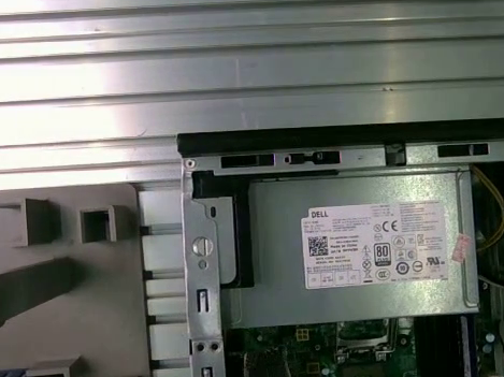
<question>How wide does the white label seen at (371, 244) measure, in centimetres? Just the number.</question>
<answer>4.2</answer>
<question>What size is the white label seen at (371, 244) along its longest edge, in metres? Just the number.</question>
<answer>0.077</answer>
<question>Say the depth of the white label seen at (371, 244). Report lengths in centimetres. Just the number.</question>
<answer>22.6</answer>
